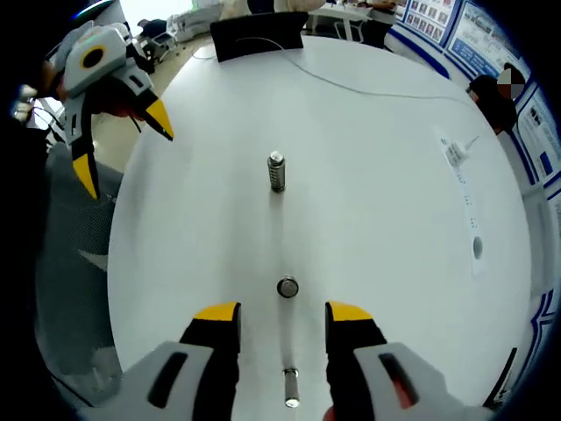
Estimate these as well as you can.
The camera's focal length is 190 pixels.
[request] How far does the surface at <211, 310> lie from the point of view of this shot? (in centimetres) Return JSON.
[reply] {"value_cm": 9.2}
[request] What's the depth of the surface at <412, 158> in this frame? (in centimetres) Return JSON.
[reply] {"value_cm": 22.6}
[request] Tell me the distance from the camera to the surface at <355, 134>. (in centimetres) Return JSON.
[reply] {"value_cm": 23.5}
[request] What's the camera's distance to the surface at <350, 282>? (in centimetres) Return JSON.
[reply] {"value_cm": 17.7}
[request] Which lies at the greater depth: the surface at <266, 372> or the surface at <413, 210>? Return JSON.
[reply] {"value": "surface at <413, 210>"}
